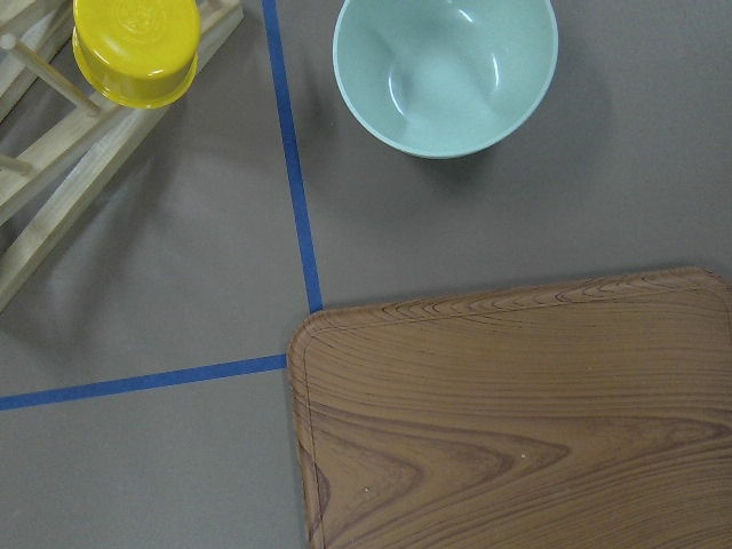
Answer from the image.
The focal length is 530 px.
Depth to the surface at (634, 295), please. [centimetres] No need to be exact. Answer in a sentence.
The surface at (634, 295) sits about 35 cm away.
From the camera, how far is the surface at (353, 82)? [centimetres] No need to be exact. Tell me briefly.
Maybe 34 cm.
Can you tell how far the surface at (469, 196) is from the camera? [centimetres] No need to be exact. Tell me briefly.
Close to 37 cm.
